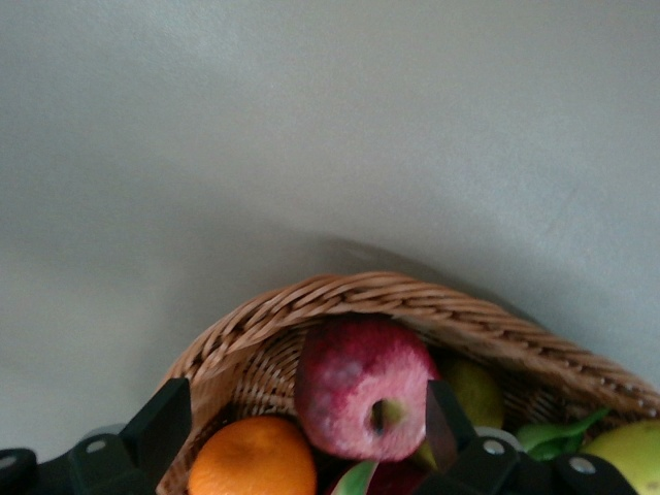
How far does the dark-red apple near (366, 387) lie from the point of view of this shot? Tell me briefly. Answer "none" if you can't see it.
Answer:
Along the camera's viewing axis, the dark-red apple near (366, 387) is 179mm out.
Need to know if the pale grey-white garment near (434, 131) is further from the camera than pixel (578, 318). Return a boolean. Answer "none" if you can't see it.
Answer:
none
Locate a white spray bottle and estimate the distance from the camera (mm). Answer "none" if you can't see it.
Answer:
none
